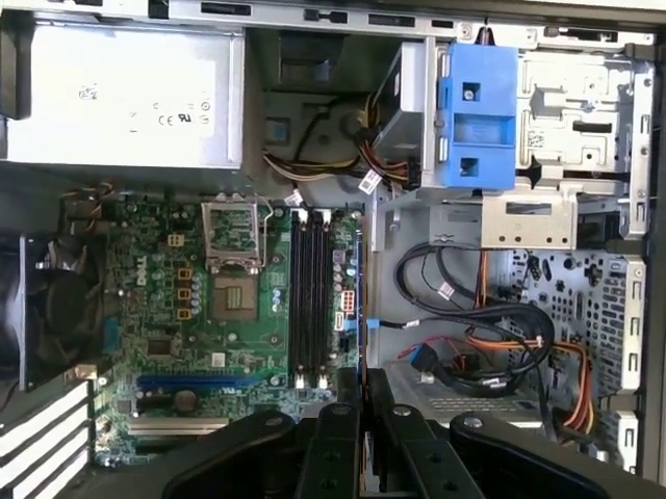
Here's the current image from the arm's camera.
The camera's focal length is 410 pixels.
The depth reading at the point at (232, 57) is 0.233 metres.
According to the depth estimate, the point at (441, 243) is 0.344 metres from the camera.
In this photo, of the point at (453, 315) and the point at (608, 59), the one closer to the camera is the point at (608, 59).
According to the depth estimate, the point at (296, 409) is 0.386 metres from the camera.
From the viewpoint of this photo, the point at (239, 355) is 0.379 metres away.
